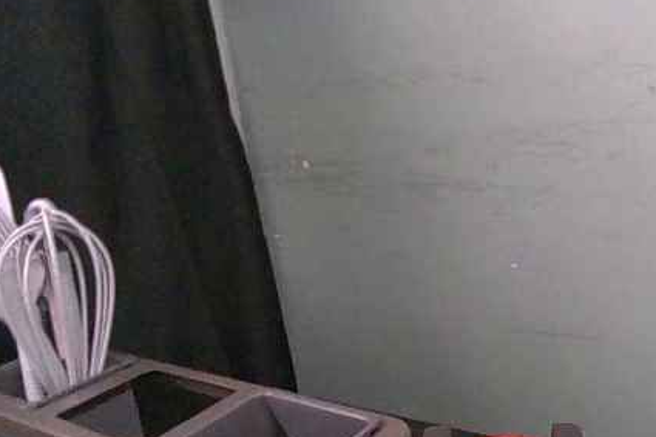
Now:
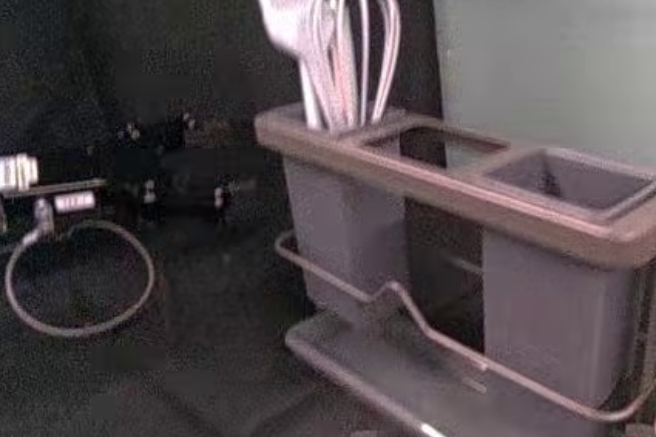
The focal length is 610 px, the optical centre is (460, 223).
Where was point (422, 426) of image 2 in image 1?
out of view
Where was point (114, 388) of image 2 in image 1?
out of view
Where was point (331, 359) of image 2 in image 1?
out of view
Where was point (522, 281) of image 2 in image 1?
out of view
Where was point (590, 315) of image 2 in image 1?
out of view
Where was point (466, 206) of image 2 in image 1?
out of view
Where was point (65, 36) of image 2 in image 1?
out of view
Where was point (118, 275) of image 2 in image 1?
out of view
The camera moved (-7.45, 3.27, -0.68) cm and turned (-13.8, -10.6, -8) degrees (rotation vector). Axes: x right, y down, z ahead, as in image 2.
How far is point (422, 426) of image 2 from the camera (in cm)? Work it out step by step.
In image 1: out of view, so can't triangulate
Depth ≈ 32.7 cm
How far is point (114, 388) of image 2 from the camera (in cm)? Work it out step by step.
In image 1: out of view, so can't triangulate
Depth ≈ 38.2 cm
